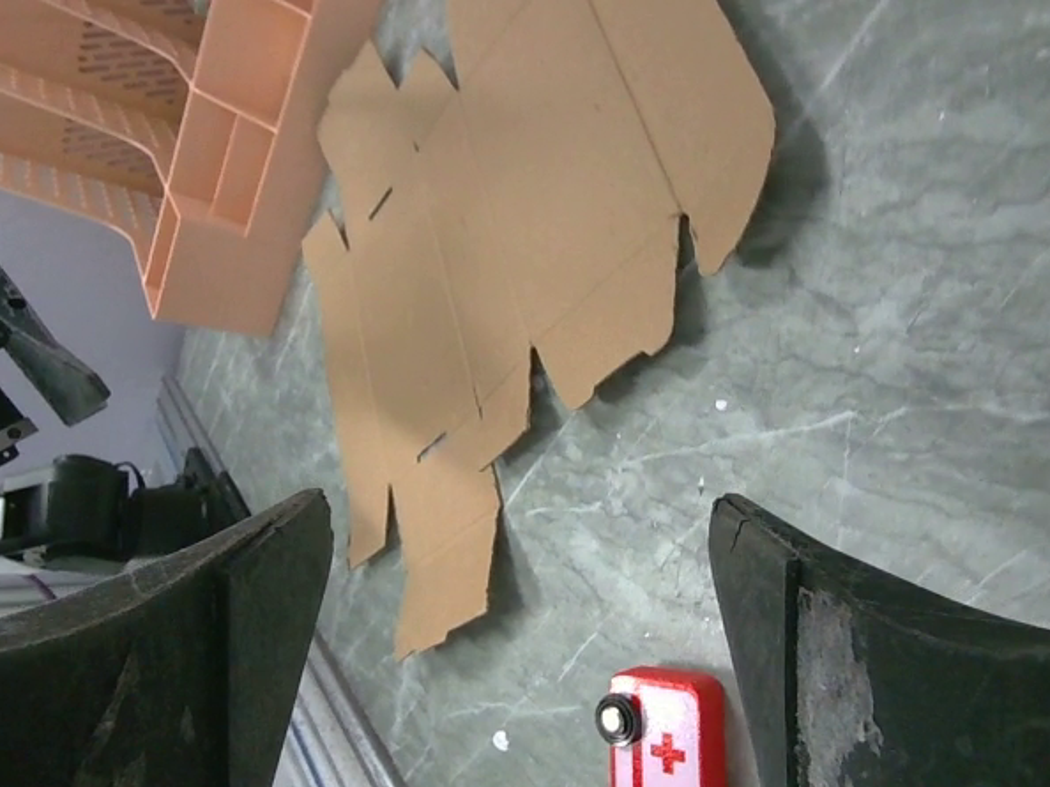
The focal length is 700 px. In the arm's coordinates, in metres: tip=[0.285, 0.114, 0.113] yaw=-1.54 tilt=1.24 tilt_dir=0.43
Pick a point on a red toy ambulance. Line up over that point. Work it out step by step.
Red toy ambulance: at (661, 717)
Going straight down, the gripper lands at: (787, 513)
Gap right in the image ≈ -0.038 m
Gap up in the image ≈ -0.064 m
Image right, in the arm's axes = (cos(yaw), sin(yaw)) = (cos(-1.54), sin(-1.54)) = (0.031, -1.000)
Image up, in the arm's axes = (-sin(yaw), cos(yaw)) = (1.000, 0.031)
Move = gap right · image right + gap up · image up = -0.038 · (0.031, -1.000) + (-0.064) · (1.000, 0.031) = (-0.065, 0.036) m
Target = tip + move = (0.285, 0.114) + (-0.065, 0.036) = (0.220, 0.150) m
Length of the move = √((-0.065)² + 0.036²) = 0.074 m
Lined up before moving (within 0.02 m)? 0.074 ≥ 0.02, so no
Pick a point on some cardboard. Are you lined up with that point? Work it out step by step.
Cardboard: at (517, 202)
Going straight down, the gripper lands at: (787, 513)
Gap right in the image ≈ -0.131 m
Gap up in the image ≈ 0.155 m
Image right, in the arm's axes = (cos(yaw), sin(yaw)) = (cos(-1.54), sin(-1.54)) = (0.031, -1.000)
Image up, in the arm's axes = (-sin(yaw), cos(yaw)) = (1.000, 0.031)
Move = gap right · image right + gap up · image up = -0.131 · (0.031, -1.000) + 0.155 · (1.000, 0.031) = (0.151, 0.136) m
Target = tip + move = (0.285, 0.114) + (0.151, 0.136) = (0.436, 0.250) m
Length of the move = √(0.151² + 0.136²) = 0.203 m
Lined up (within 0.02 m)? 0.203 ≥ 0.02, so no
